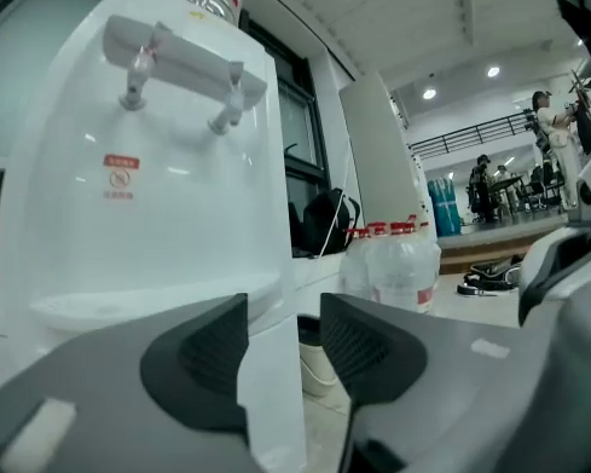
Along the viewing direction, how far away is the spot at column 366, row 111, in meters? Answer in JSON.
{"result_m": 1.261}
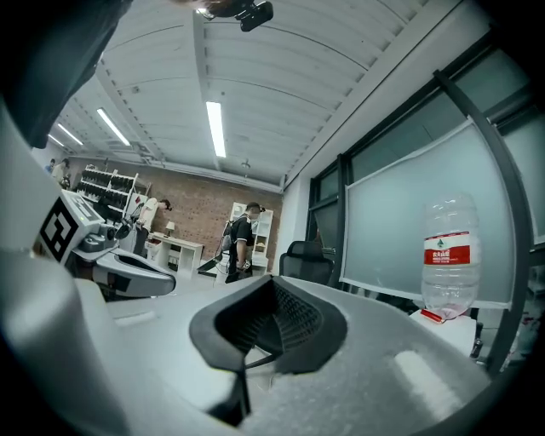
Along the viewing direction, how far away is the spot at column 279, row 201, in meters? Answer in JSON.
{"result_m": 3.536}
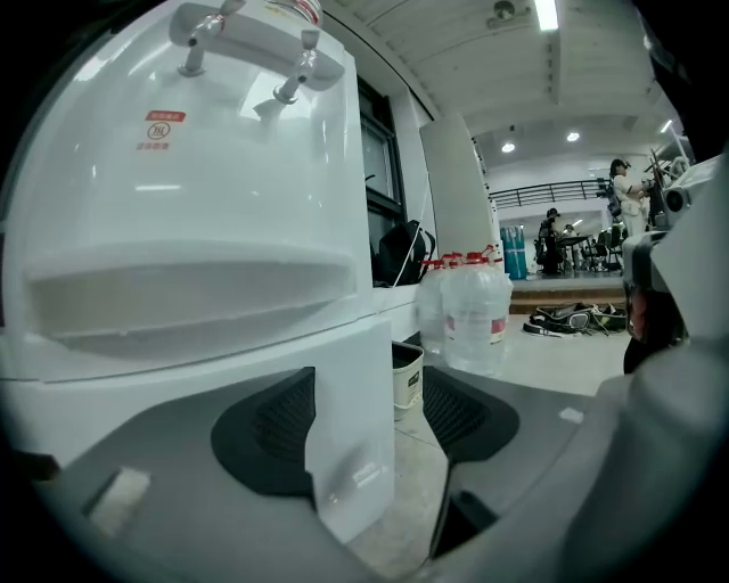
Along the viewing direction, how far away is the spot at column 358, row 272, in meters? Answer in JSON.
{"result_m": 0.159}
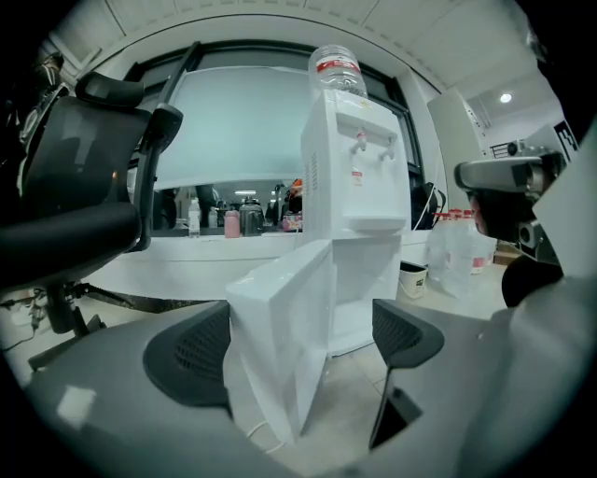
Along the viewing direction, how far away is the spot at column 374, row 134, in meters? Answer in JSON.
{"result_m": 0.363}
